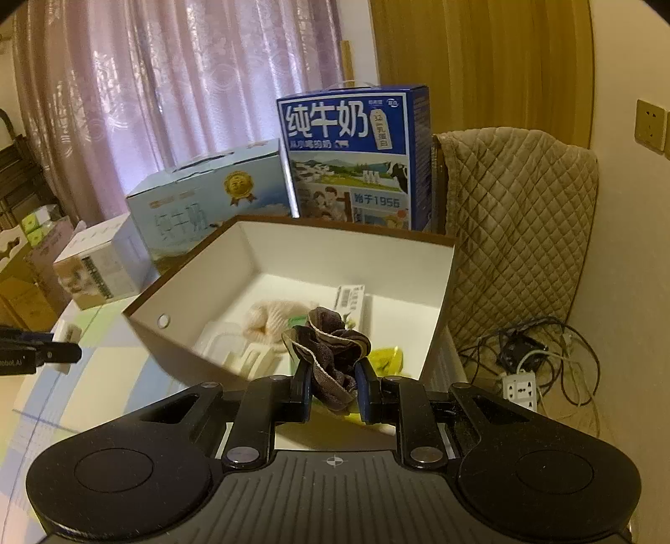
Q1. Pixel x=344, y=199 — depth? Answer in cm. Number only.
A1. 49.2

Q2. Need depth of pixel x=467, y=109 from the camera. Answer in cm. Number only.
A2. 47.1

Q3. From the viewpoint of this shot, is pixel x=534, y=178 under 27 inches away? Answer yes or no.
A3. Yes

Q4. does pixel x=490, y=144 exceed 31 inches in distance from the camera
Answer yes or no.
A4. No

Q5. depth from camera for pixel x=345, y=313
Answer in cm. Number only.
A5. 39.8

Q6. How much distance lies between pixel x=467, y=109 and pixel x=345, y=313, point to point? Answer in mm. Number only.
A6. 435

